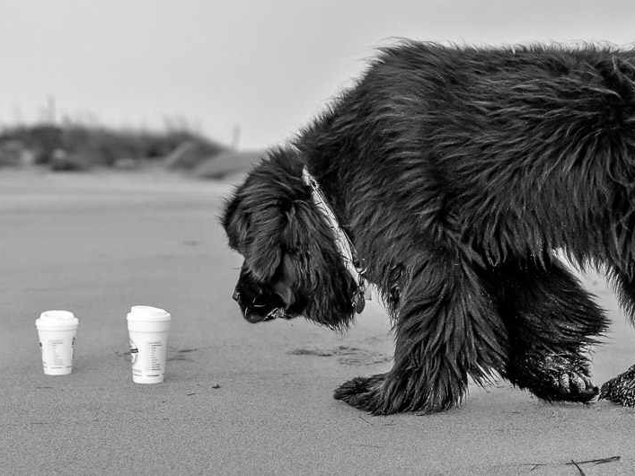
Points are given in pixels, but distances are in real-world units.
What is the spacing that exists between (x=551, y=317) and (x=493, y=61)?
95 centimetres

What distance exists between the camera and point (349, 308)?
351 centimetres

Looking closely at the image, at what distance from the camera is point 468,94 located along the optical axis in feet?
9.98

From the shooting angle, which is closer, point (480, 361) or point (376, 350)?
point (480, 361)

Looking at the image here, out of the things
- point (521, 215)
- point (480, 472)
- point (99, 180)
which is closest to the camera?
point (480, 472)

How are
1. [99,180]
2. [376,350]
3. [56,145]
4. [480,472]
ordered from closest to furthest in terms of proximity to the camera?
[480,472], [376,350], [99,180], [56,145]

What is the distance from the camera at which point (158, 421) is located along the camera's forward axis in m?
2.92

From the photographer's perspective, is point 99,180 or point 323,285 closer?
point 323,285

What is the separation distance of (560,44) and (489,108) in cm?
49

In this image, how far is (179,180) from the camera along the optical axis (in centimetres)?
1938

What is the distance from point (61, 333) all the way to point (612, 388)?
2026mm

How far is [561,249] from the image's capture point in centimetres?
304

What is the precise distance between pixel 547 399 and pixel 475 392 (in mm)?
256

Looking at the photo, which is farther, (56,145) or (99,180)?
(56,145)

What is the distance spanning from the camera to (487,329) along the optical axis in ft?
10.1

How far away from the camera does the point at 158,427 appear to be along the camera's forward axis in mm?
2846

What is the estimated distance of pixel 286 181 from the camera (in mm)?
3366

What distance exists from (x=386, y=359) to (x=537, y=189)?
1.29 metres

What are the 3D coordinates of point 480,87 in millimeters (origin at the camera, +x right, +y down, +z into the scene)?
(526, -487, 3043)

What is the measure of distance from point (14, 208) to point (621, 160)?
8677mm

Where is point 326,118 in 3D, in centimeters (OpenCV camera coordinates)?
(3, -44, 345)

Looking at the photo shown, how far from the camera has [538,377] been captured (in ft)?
11.1

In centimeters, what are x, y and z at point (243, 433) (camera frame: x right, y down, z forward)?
(-22, 59, 281)
